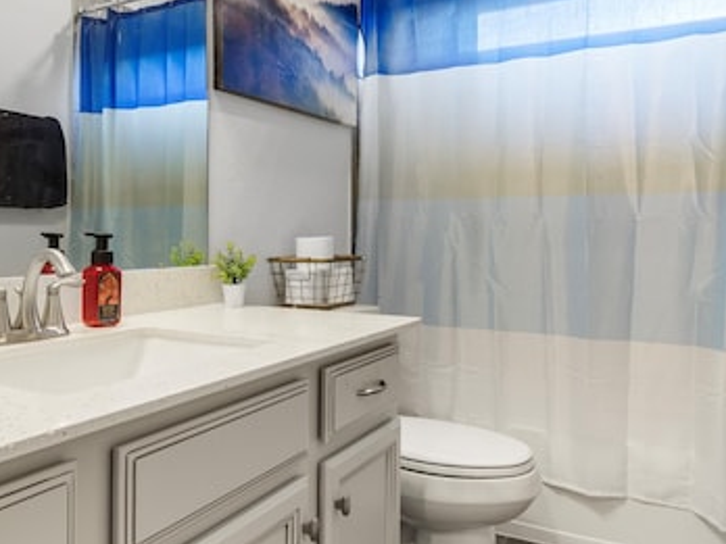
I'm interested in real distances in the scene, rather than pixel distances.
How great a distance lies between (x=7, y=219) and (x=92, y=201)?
0.62 feet

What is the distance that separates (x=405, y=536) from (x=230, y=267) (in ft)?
3.51

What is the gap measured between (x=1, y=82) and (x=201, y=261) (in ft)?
2.12

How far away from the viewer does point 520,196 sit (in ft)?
6.90

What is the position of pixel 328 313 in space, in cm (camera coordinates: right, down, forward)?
(-9, 10, 155)

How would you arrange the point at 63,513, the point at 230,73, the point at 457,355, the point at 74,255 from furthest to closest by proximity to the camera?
the point at 457,355 → the point at 230,73 → the point at 74,255 → the point at 63,513

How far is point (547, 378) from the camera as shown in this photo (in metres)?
2.13

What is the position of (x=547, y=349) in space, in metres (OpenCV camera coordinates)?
(0.59, 0.24, 2.12)

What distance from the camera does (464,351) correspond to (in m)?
2.23

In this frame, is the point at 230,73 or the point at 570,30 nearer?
the point at 230,73

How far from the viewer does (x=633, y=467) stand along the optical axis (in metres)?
2.06

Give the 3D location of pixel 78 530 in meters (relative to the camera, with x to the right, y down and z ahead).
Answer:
(-0.32, 0.28, 0.72)

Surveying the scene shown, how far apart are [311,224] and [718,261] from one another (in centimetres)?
122

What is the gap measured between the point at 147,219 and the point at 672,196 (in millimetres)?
1508

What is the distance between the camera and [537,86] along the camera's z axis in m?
2.05

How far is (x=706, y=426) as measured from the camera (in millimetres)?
1939

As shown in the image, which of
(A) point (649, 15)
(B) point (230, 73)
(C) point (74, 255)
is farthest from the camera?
(A) point (649, 15)

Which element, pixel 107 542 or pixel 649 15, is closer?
pixel 107 542

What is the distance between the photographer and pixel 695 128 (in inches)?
74.4

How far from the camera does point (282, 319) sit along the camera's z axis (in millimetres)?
1429

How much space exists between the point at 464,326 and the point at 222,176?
1.01 meters

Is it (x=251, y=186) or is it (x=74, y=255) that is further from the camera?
(x=251, y=186)

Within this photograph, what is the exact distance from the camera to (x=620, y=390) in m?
2.04
